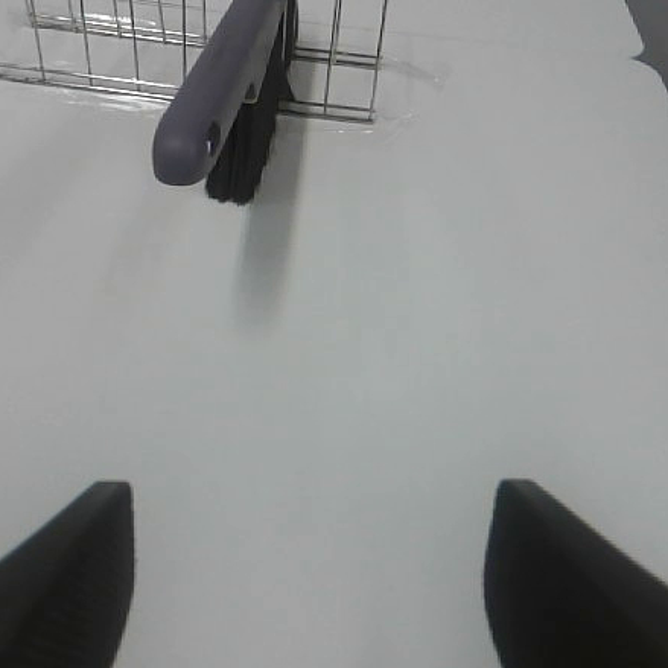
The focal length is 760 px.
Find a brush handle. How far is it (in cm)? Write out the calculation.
Position in the image: (225, 75)
Opposite edges: (191, 72), (242, 102)
Span in pixels = √((242 - 191)² + (102 - 72)²) = 59 px
Physical span ≈ 3.3 cm
Distance from the camera = focal length · physical span / span in pixels = 760 · 3.3 / 59 = 42.5 cm
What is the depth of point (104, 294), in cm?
46.3
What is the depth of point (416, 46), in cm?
68.1
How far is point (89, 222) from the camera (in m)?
0.502
